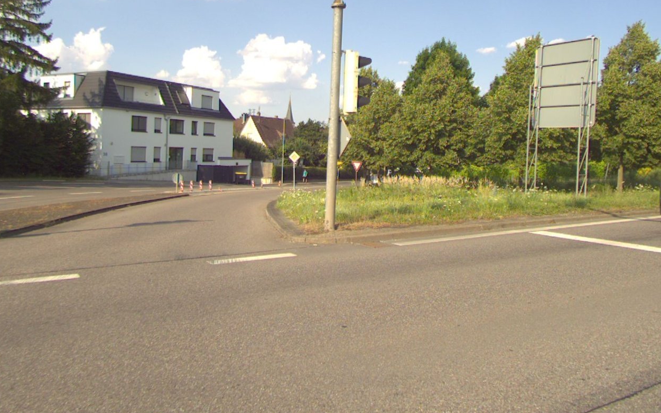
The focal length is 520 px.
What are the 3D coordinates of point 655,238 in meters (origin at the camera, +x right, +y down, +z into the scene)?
(6.03, 0.56, 10.23)

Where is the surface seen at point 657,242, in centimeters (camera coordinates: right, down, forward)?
(576, 60, 975)

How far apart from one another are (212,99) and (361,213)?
51847 mm

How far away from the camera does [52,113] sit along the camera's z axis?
4008 centimetres

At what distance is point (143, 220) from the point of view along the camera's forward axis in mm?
13913

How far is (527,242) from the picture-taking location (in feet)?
31.6

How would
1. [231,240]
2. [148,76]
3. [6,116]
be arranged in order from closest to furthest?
[231,240] < [6,116] < [148,76]

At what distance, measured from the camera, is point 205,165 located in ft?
183

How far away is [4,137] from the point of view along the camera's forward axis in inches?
1392

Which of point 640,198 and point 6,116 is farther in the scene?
point 6,116

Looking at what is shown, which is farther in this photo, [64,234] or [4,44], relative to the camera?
[4,44]

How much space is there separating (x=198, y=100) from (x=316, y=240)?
52.3 m

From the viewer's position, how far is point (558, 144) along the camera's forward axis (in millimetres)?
29435

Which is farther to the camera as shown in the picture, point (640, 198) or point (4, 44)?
point (4, 44)

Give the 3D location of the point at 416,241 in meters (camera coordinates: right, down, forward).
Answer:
(1.53, 0.59, 9.64)

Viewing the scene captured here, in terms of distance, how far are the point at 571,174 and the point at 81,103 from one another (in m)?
42.5

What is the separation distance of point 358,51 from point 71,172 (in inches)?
1478

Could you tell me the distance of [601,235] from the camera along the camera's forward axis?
10663 mm

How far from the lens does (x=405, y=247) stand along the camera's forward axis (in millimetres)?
8847

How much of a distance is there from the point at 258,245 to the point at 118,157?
1724 inches

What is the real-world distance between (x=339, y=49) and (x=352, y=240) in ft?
11.3

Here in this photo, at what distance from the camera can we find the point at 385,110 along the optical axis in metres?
40.1

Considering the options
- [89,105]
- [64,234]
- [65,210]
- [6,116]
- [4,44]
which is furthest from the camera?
[89,105]
